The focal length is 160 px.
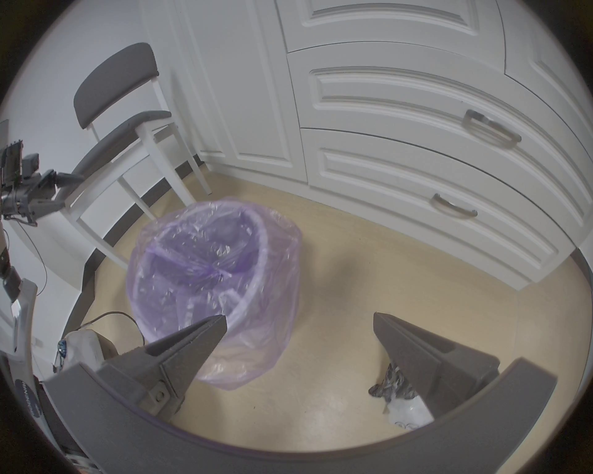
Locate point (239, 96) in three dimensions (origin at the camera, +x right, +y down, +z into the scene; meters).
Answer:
(-0.169, -0.422, 0.367)

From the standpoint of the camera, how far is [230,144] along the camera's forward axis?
0.58m

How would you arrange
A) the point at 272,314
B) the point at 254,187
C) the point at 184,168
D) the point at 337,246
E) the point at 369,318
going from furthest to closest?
the point at 184,168 > the point at 254,187 > the point at 337,246 > the point at 369,318 > the point at 272,314

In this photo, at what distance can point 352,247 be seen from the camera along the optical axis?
0.43 meters

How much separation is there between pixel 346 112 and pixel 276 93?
0.19 meters

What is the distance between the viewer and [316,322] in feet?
1.09

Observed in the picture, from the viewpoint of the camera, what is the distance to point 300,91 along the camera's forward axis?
28.1cm

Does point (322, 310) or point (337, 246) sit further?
point (337, 246)

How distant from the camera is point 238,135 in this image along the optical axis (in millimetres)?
510

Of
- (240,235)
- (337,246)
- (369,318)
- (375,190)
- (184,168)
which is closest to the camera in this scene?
(240,235)

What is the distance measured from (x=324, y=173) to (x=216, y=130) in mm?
505

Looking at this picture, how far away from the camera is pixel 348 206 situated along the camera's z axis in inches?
19.09

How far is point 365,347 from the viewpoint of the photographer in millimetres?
279

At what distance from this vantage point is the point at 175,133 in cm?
48.2

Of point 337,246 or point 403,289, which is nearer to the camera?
point 403,289

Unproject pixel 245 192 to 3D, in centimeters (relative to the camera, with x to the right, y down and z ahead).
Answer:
(-22.9, -20.4, 68.9)

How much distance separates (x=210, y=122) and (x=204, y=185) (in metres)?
0.29

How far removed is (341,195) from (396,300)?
1.073 feet

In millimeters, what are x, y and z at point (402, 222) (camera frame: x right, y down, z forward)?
(298, -43, 396)

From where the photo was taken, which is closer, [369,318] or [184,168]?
[369,318]

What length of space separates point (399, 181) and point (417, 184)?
41mm

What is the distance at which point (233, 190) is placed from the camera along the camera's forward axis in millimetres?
719

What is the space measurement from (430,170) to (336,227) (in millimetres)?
296
